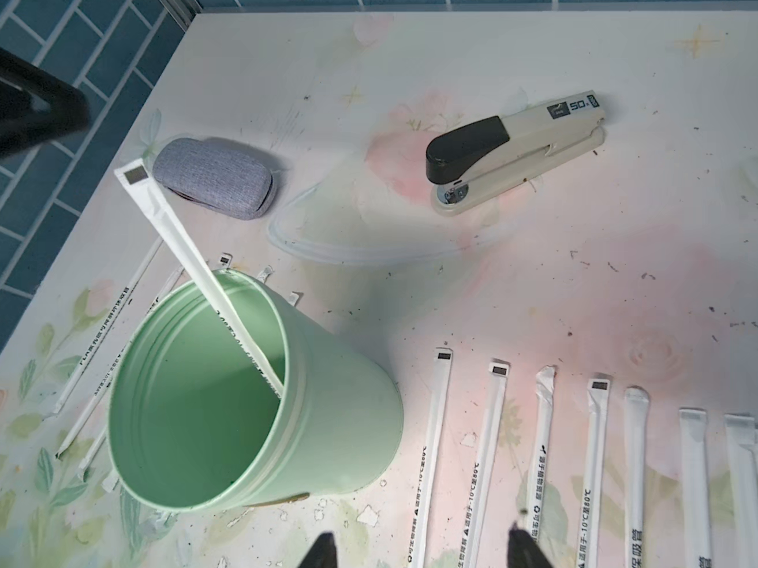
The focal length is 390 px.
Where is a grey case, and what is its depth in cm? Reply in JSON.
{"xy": [212, 173], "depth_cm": 41.1}
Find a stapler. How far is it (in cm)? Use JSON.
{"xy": [493, 154], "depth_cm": 31.3}
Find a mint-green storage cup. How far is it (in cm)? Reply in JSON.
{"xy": [331, 433], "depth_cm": 20.9}
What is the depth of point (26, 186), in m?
0.507
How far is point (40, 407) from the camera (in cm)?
42.9
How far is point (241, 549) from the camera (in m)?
0.317
